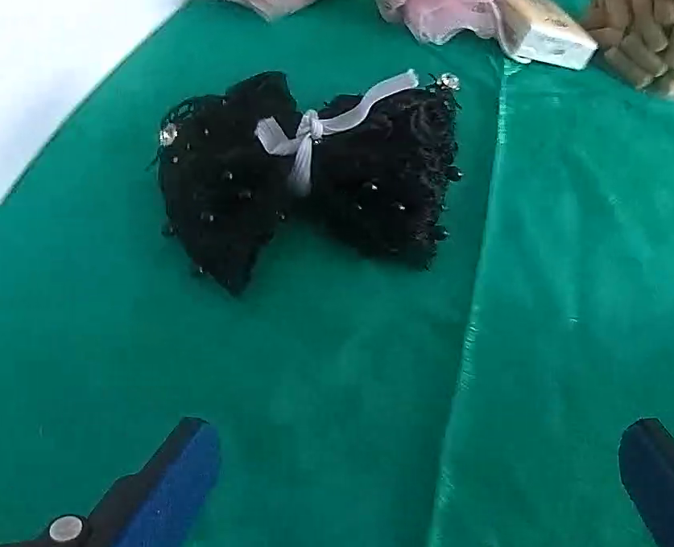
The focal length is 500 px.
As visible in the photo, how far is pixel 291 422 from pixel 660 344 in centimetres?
14.3

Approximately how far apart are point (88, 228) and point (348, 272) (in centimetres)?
10.5

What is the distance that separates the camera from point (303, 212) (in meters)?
0.187

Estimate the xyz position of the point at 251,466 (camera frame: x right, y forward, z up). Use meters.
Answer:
(-0.026, 0.135, -0.055)

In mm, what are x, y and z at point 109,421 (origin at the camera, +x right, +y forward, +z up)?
(-72, 138, -45)

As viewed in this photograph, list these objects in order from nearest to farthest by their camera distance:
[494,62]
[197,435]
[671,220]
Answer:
[197,435], [671,220], [494,62]

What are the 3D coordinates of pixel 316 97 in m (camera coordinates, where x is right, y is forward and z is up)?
(-0.012, 0.230, 0.085)

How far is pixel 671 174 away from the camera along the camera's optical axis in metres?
0.226

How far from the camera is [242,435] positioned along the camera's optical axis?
0.140m

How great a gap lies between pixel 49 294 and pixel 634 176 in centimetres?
27.2

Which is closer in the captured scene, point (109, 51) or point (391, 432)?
point (391, 432)

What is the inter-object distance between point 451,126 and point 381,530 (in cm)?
13.7

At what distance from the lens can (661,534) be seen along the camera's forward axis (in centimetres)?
7.2

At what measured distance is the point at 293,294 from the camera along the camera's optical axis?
6.63 inches

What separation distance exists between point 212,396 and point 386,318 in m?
0.063

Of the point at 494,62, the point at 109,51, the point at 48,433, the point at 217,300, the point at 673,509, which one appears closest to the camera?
the point at 673,509

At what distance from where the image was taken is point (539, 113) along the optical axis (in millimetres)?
241

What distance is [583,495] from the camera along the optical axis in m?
0.131

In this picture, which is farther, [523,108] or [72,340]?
[523,108]

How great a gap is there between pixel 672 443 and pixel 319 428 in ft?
0.318

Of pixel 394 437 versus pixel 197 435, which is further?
pixel 394 437

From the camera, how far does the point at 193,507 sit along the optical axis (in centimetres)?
9.7

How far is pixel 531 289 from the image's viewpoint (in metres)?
0.175
